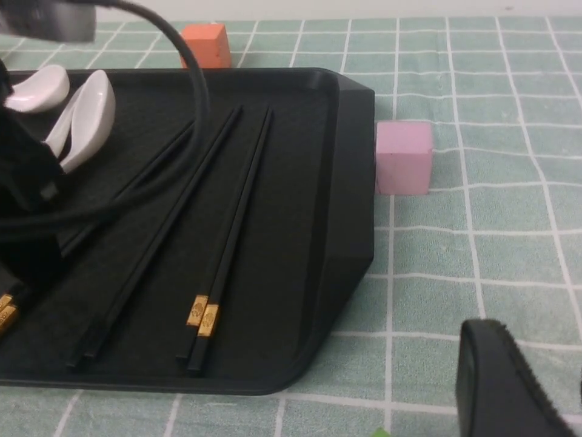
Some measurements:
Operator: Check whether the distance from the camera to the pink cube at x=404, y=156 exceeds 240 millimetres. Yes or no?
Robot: yes
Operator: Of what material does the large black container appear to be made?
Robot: Apparently plastic
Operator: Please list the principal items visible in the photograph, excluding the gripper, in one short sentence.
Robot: The photograph shows a black tray holding black sticks with gold bands and white spoons, together with a pink cube and an orange block on a pale green gridded surface.
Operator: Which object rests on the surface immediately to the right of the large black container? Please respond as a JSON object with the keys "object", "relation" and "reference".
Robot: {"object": "pink cube", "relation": "next to", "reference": "black container"}
